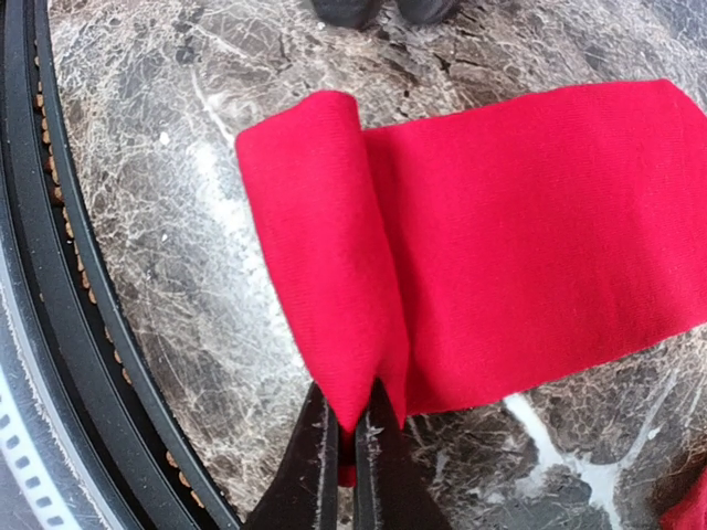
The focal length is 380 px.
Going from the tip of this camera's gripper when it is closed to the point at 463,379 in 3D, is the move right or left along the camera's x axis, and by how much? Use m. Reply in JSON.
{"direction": "right", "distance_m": 0.030}

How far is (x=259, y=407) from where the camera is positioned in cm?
10.6

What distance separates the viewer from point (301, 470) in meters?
0.051

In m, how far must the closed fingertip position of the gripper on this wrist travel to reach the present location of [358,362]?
0.016

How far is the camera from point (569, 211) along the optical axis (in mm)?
90

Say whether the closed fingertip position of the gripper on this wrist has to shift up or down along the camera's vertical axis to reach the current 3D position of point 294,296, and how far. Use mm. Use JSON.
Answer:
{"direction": "up", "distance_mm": 24}

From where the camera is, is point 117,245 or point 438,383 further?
point 117,245

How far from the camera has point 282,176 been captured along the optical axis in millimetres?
75

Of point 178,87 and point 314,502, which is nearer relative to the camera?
point 314,502

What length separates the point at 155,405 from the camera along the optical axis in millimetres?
111

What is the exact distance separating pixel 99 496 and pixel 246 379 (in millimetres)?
93

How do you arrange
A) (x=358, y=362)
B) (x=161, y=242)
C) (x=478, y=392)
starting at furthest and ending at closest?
(x=161, y=242) > (x=478, y=392) > (x=358, y=362)

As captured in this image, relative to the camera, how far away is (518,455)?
0.094 metres

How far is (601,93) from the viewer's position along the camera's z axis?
0.088 metres

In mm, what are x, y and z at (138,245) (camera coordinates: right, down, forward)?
(-68, -7, 114)

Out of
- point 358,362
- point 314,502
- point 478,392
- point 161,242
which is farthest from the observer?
point 161,242

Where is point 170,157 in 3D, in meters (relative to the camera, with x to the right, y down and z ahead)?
(-0.057, -0.036, 0.113)

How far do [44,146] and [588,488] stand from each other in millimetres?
254

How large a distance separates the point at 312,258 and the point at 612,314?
8.4cm

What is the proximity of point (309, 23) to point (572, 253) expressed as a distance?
0.107m

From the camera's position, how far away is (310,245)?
72 mm

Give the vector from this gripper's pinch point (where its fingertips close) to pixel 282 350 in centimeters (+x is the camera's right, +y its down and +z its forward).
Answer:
(-1.8, -0.6, 2.5)

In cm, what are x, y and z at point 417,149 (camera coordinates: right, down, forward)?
(2.0, -3.1, 9.6)

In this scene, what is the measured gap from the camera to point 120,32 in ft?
0.395

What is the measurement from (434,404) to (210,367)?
0.219ft

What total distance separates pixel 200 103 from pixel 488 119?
0.296 ft

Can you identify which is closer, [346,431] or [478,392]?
[346,431]
